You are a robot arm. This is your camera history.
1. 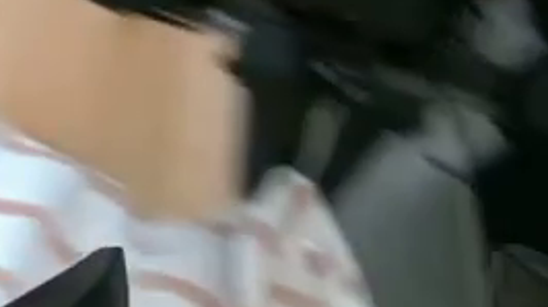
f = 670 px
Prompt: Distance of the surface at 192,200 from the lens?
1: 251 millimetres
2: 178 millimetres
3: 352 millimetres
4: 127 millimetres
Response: 3: 352 millimetres

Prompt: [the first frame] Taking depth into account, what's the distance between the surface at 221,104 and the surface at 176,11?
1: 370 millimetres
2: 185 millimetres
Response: 2: 185 millimetres

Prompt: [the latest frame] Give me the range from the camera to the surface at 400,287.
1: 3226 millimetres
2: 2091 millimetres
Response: 2: 2091 millimetres

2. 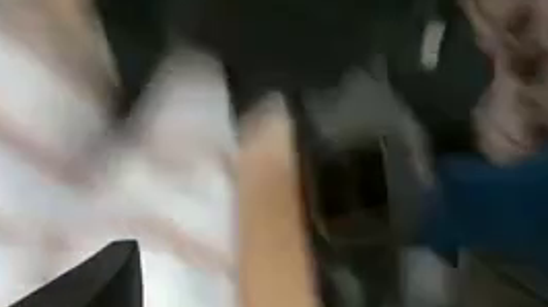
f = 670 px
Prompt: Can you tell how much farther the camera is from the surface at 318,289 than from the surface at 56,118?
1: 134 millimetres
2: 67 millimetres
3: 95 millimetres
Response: 3: 95 millimetres

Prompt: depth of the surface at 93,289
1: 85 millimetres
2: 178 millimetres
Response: 1: 85 millimetres

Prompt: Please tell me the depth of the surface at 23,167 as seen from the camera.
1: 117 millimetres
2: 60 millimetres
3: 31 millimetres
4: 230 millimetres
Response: 4: 230 millimetres

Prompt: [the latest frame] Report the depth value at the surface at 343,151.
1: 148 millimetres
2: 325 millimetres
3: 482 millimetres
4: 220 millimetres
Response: 2: 325 millimetres

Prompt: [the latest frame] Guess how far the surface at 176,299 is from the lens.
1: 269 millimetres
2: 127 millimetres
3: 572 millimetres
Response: 1: 269 millimetres

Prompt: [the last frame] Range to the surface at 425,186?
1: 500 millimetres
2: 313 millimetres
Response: 2: 313 millimetres

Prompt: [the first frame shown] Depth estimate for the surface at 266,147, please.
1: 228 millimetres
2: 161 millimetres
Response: 1: 228 millimetres

